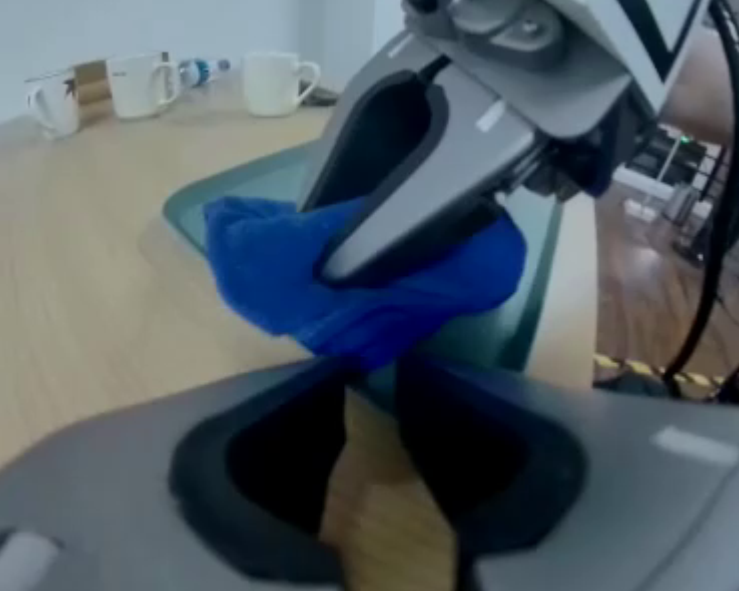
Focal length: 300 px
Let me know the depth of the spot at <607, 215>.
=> 1.928 metres
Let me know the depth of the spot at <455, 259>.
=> 0.141 metres
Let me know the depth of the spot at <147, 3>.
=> 0.417 metres
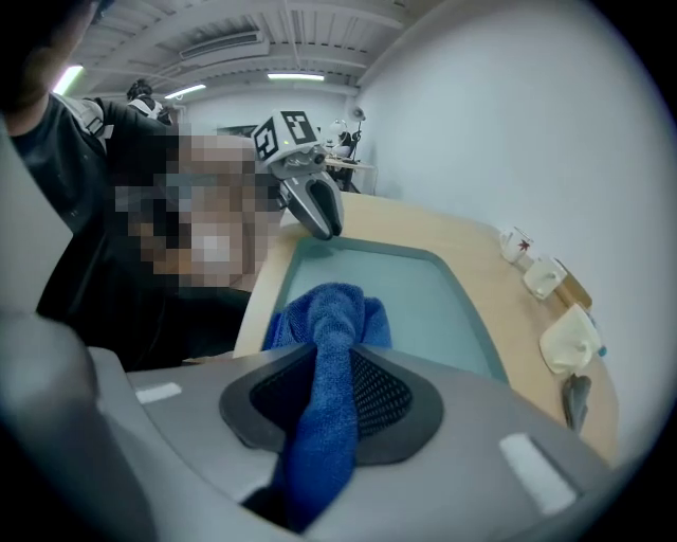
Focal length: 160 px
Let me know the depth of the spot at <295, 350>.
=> 0.092 metres
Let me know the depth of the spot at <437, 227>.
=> 0.407 metres
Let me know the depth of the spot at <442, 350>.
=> 0.144 metres
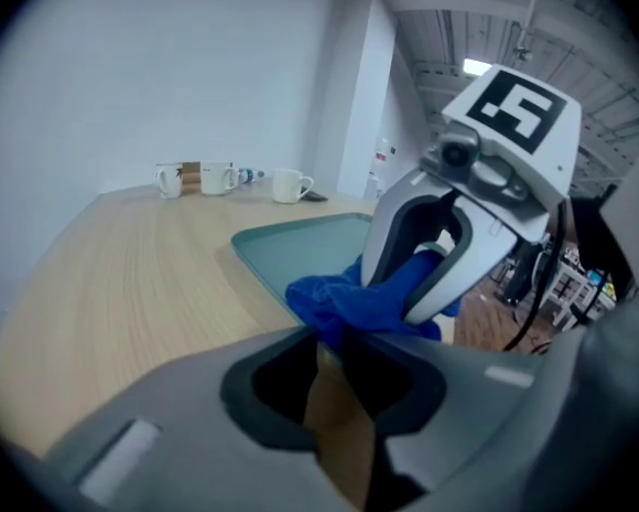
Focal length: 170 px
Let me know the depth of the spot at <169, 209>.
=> 0.291 metres
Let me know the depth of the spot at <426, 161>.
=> 0.106 metres
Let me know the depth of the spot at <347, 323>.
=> 0.092 metres
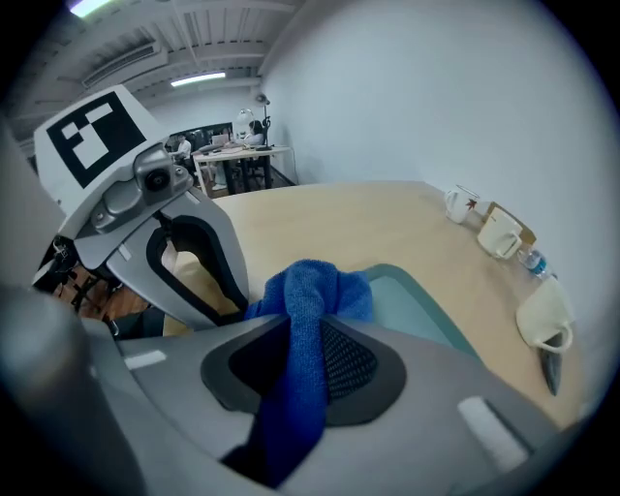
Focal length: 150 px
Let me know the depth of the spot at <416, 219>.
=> 0.296 metres
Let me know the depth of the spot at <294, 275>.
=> 0.115 metres
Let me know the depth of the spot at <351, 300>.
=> 0.118 metres
